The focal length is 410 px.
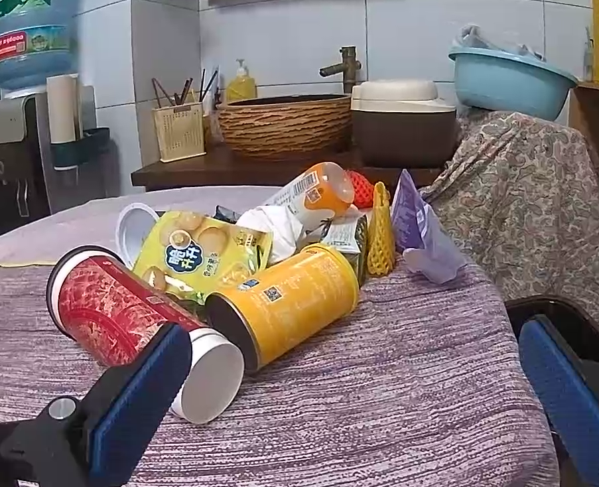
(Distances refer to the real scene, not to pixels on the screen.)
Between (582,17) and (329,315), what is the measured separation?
1.343 metres

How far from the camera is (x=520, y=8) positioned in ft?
3.273

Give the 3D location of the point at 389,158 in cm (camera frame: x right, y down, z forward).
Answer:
(19.3, -18.3, 84.7)

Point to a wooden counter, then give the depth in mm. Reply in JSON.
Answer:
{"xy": [249, 166], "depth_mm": 970}

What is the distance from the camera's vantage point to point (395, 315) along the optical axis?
36.5 cm

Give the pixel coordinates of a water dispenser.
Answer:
(30, 93)

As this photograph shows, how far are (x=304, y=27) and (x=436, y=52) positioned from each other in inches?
17.31

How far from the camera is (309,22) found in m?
1.189

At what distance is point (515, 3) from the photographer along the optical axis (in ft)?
3.268

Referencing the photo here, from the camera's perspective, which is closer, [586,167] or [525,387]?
[525,387]

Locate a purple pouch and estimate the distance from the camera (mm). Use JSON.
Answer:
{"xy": [421, 239], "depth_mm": 368}

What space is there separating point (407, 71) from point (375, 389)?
1150mm

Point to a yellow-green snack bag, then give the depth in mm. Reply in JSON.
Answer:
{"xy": [196, 259], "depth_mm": 392}

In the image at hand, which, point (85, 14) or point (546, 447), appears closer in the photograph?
point (546, 447)

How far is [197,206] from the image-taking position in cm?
68.0

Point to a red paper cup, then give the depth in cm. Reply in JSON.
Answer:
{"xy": [123, 312], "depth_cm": 26.3}

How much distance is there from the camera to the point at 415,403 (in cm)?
26.0

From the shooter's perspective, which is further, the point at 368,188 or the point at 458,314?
the point at 368,188

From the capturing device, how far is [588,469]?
5.9 centimetres

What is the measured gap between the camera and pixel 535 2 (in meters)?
0.974

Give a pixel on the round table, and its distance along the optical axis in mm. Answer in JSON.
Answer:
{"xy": [322, 458], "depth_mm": 226}

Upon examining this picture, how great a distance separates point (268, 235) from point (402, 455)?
259 mm

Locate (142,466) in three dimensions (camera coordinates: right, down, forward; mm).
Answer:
(-104, 142, 218)
